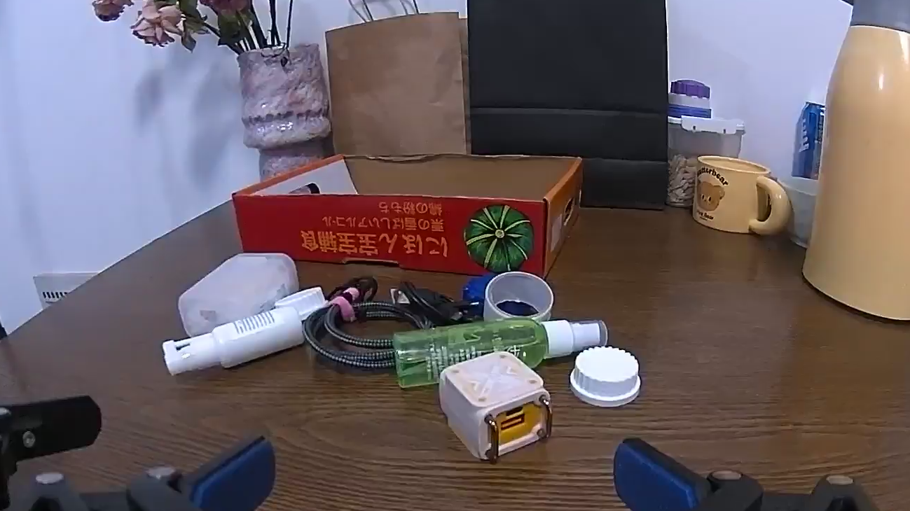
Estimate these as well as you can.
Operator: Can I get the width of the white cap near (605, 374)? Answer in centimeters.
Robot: 4.0
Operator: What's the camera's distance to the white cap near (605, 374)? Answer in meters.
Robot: 0.278
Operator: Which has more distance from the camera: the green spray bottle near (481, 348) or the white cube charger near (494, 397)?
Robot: green spray bottle
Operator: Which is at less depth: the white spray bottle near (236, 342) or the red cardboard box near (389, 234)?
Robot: white spray bottle
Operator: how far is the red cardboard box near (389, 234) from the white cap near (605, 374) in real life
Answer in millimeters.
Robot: 255
